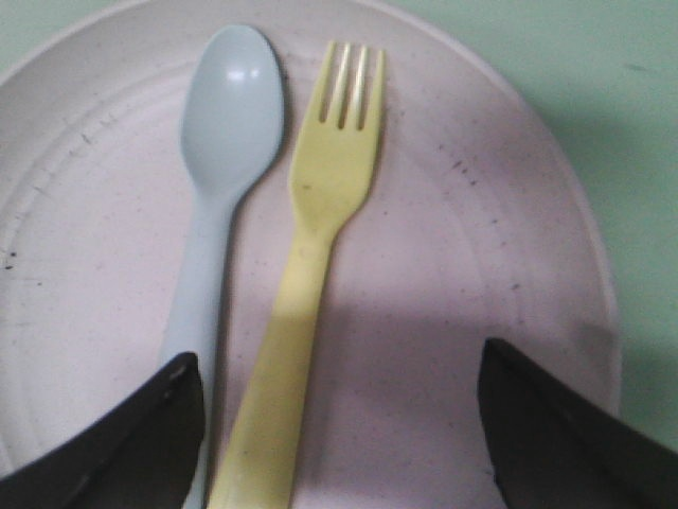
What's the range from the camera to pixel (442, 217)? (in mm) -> 163 millimeters from the camera.
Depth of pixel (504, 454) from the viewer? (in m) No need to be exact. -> Its depth is about 0.10 meters.
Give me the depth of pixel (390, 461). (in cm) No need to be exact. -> Approximately 15 centimeters.
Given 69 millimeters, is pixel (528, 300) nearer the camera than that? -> no
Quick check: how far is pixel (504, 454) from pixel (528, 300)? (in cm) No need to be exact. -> 6 centimeters
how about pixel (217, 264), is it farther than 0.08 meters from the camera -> yes
